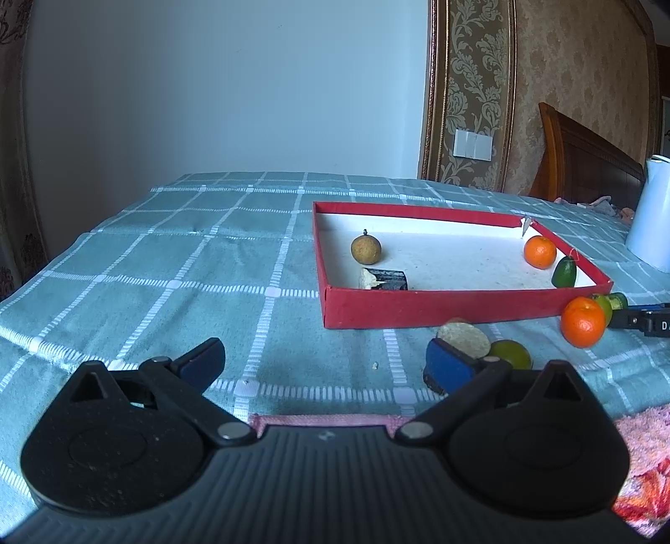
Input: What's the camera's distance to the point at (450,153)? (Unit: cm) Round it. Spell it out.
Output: ninety centimetres
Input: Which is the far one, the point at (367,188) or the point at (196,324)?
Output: the point at (367,188)
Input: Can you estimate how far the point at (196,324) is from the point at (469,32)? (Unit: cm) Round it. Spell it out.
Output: one hundred ten centimetres
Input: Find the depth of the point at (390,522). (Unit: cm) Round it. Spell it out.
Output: four centimetres
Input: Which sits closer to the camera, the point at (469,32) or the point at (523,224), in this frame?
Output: the point at (523,224)
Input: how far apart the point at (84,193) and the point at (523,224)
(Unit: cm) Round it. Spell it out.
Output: one hundred seven centimetres
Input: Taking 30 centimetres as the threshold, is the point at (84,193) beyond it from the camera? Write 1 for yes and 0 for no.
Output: 1
